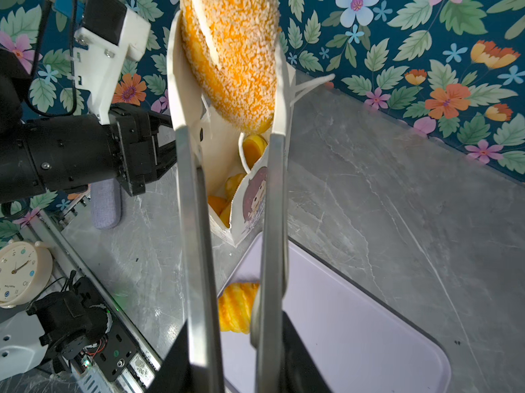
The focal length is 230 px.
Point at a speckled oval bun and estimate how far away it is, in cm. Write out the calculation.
Pixel: (235, 77)
Edge pixels: (191, 67), (275, 67)
Apparent size = 275 - 191 = 84 px
True size ≈ 4.3 cm
Distance from the camera = focal length · true size / apparent size = 230 · 4.3 / 84 = 11.8 cm
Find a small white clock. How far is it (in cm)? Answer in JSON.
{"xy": [18, 268], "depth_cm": 48.8}
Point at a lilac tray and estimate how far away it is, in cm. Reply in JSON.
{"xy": [378, 362], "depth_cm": 39.0}
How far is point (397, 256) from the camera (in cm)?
44.9
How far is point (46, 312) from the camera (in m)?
0.336
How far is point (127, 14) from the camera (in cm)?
18.1
